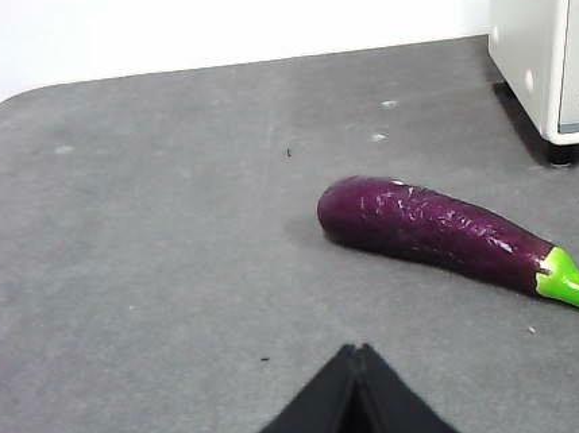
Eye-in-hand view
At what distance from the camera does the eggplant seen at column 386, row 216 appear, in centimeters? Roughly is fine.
about 35 cm
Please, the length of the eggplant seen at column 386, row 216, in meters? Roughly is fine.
about 0.16 m
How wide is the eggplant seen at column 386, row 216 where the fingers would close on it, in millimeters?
about 37 mm
